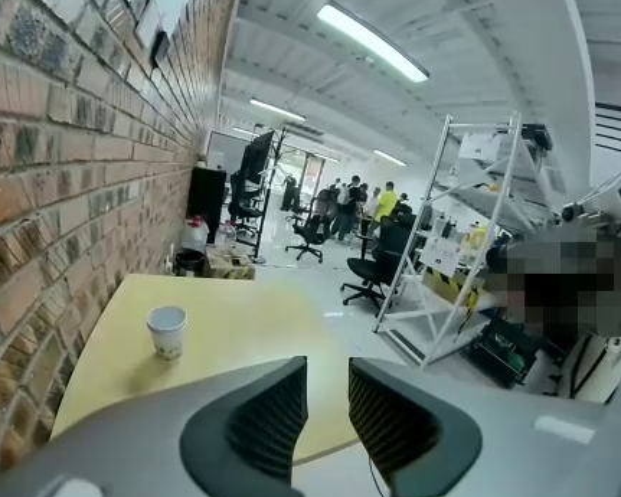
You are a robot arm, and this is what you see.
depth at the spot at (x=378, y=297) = 2.394 metres
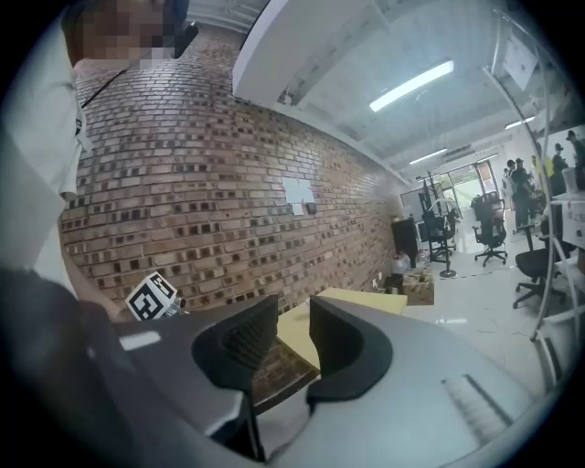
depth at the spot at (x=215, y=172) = 0.740 metres
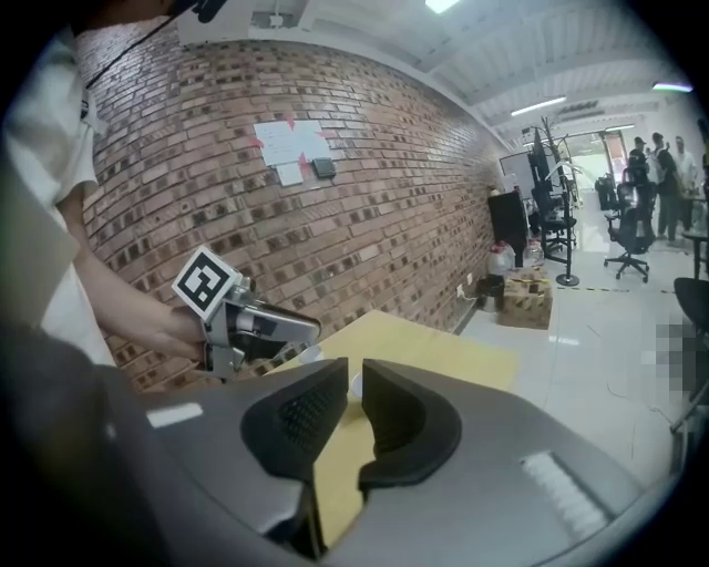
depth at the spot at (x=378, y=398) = 0.087 metres
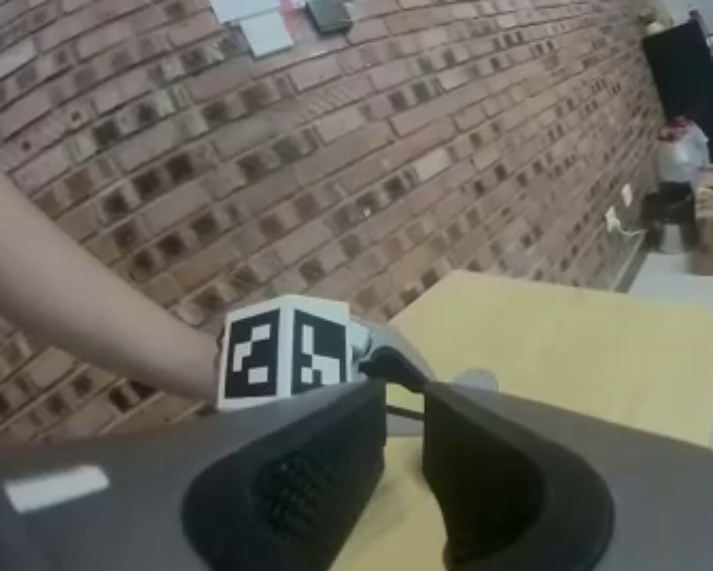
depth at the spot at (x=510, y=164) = 0.832 metres
